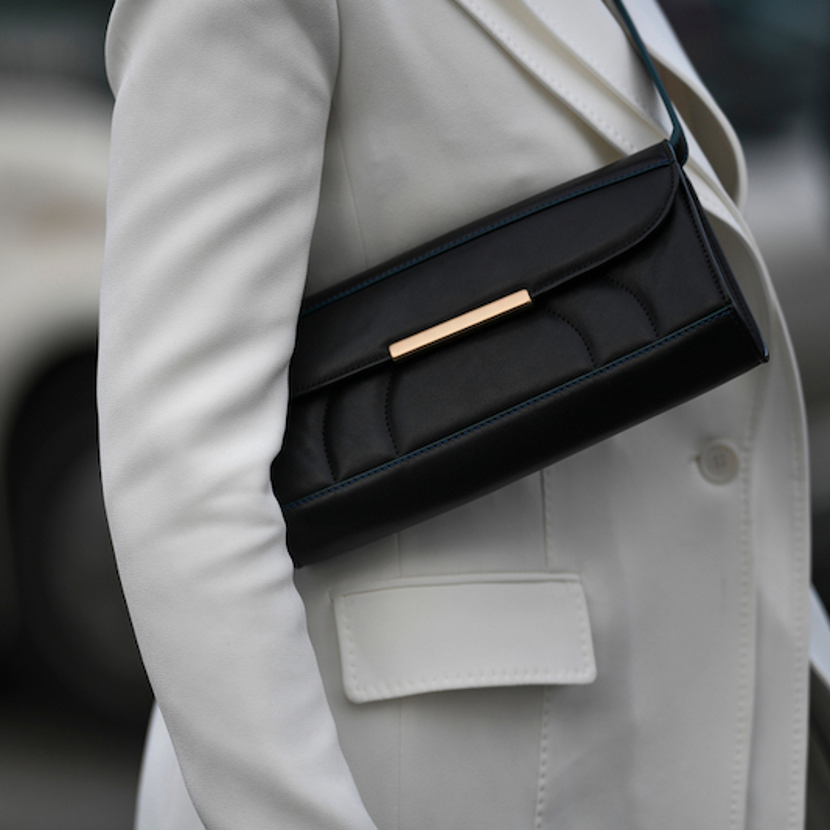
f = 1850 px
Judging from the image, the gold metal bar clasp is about 73 mm long.
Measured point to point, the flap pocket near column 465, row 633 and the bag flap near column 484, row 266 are 186 mm apart.
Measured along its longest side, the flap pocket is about 125 mm.
